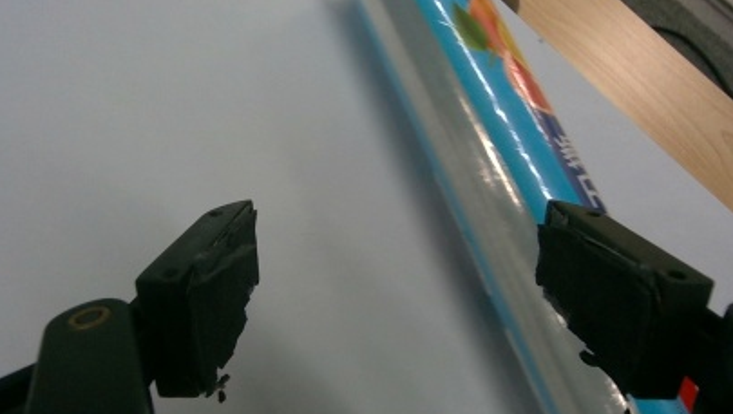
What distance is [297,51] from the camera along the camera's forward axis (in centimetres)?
22.2

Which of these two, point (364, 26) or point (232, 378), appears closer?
point (232, 378)

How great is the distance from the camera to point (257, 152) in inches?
8.05

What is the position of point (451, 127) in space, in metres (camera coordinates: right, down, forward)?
(0.040, -0.037, 0.183)

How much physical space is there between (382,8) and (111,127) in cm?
15.0

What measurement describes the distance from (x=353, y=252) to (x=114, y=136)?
0.13m

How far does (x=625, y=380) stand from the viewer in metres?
0.07

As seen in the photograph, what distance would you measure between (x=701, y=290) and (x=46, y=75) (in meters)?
0.27

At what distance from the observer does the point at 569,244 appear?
3.39 inches

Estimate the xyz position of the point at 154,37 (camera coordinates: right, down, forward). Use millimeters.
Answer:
(-115, -92, 210)

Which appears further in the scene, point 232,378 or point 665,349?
point 232,378

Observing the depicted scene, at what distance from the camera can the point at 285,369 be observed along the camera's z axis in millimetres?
182

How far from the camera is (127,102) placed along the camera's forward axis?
0.20 m

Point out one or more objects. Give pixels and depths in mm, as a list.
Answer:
- roll (471, 140): 178 mm

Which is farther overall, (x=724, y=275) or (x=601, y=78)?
(x=601, y=78)

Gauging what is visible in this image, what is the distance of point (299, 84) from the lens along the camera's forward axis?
217 millimetres

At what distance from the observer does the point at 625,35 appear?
0.945 ft

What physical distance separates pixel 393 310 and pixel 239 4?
7.50 inches
